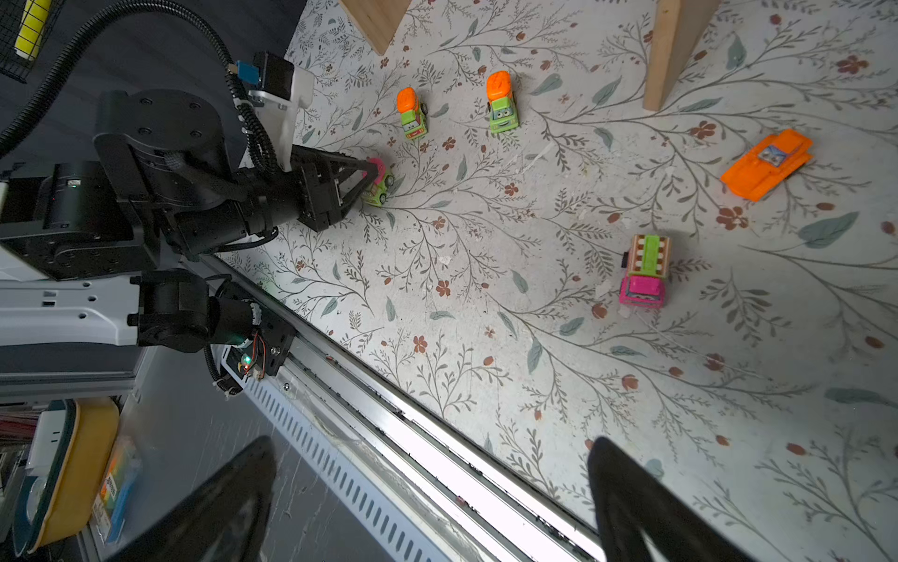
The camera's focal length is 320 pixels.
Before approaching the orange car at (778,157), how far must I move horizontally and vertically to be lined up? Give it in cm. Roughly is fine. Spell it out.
Right twenty-four centimetres; up six centimetres
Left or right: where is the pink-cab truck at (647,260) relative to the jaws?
Right
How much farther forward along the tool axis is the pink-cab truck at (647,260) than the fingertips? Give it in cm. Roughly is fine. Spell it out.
Fifteen centimetres
